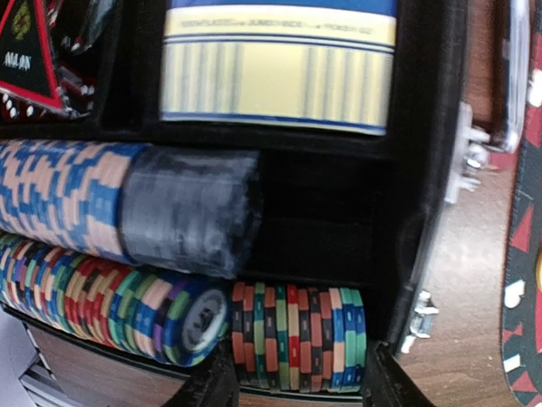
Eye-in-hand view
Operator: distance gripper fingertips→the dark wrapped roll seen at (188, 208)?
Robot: The gap is 6.1 cm.
